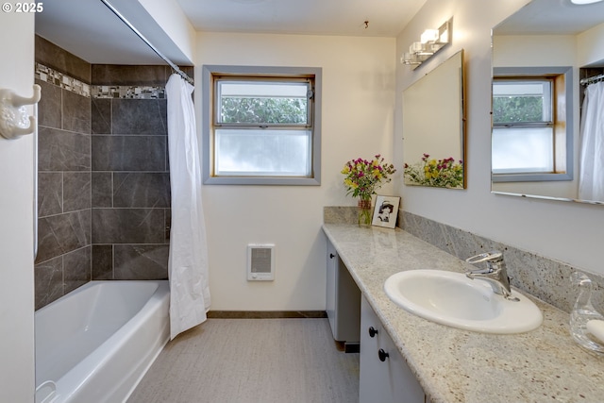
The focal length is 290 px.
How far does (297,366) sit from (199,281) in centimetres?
93

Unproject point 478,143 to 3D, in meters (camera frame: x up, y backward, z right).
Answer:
(0.28, -1.40, 0.86)

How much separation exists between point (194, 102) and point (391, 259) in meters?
1.94

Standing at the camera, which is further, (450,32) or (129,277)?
(129,277)

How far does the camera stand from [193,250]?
2.12 meters

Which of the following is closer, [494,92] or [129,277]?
[494,92]

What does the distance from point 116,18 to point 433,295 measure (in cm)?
221

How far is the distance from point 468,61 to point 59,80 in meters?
2.58

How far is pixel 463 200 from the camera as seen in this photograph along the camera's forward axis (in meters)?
1.52

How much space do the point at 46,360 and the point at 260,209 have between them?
165 centimetres

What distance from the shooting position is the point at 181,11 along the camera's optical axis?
202cm

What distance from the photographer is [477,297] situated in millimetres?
1088

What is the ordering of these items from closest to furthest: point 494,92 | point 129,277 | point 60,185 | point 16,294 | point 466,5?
point 16,294, point 494,92, point 466,5, point 60,185, point 129,277

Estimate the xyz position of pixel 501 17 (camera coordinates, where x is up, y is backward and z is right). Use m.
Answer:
(0.79, -1.24, 0.85)

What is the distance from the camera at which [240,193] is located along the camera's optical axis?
95.0 inches

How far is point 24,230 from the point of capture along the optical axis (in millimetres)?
801

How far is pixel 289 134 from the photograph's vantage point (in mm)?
2516

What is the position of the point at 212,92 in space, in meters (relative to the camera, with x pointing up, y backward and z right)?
(0.92, -2.45, -0.75)

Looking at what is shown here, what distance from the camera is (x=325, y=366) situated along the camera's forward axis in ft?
6.09

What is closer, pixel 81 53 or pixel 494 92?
pixel 494 92

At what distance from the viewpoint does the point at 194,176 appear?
215 centimetres

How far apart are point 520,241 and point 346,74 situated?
71.1 inches

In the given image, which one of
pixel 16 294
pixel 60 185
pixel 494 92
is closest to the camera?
pixel 16 294
